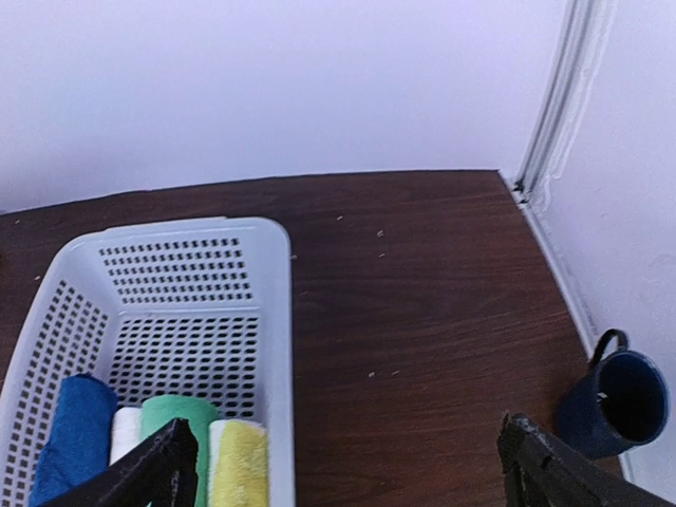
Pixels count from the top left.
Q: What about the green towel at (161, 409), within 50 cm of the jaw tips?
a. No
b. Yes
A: b.
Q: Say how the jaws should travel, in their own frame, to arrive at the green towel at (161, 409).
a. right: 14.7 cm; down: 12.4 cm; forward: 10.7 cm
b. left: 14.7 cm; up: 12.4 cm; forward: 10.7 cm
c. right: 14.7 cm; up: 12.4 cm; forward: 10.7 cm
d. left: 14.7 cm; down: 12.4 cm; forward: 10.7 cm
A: d.
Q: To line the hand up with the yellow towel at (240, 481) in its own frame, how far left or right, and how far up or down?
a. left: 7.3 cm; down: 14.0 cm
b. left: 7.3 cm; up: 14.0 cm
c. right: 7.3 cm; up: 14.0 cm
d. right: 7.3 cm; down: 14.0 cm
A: a.
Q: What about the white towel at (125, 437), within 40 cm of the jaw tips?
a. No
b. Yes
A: b.
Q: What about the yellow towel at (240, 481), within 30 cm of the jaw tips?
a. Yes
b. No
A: a.
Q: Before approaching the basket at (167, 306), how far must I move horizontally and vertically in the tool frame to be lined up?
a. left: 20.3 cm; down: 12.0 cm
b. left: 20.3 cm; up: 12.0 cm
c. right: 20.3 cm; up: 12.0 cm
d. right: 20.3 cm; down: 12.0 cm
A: a.
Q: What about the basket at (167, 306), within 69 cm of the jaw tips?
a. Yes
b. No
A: a.
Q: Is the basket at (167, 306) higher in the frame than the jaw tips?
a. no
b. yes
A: b.
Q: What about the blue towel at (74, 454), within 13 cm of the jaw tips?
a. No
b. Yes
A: a.
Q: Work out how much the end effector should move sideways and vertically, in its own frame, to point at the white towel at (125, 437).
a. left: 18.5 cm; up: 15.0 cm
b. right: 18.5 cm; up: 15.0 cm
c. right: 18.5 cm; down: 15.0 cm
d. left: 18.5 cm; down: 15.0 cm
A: d.
